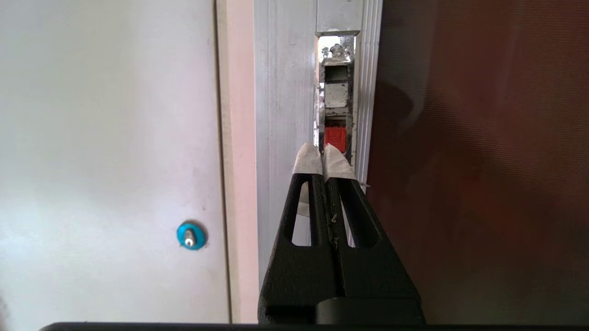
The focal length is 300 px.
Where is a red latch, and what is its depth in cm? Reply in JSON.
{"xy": [335, 139], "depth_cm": 15.0}
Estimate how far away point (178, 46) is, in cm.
25.9
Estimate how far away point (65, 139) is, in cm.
30.0
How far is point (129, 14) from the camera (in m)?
0.259
